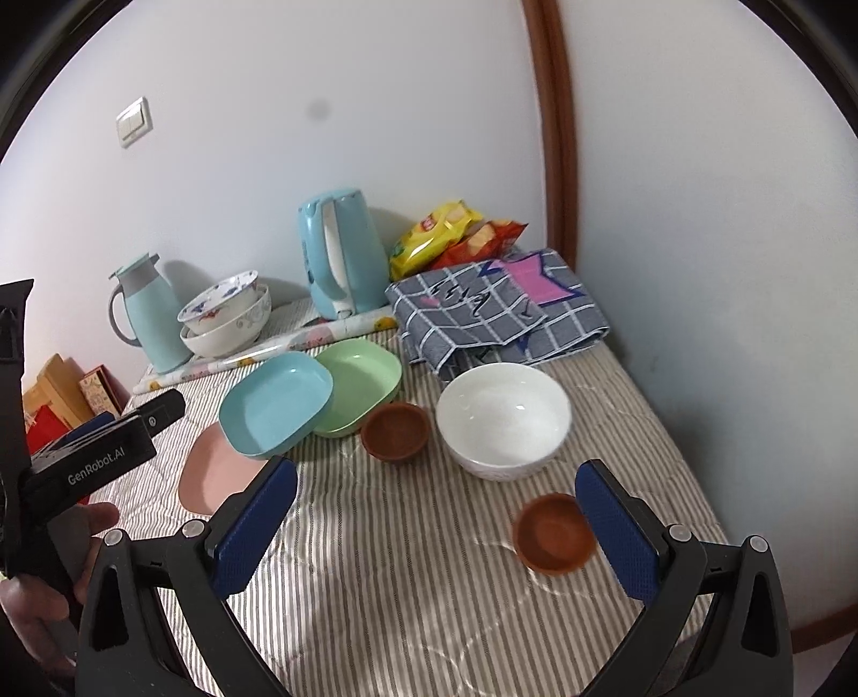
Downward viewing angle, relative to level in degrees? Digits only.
39
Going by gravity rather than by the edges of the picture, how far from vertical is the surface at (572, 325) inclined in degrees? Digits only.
61
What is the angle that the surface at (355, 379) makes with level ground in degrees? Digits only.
3
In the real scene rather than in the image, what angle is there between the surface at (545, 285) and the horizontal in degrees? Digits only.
29
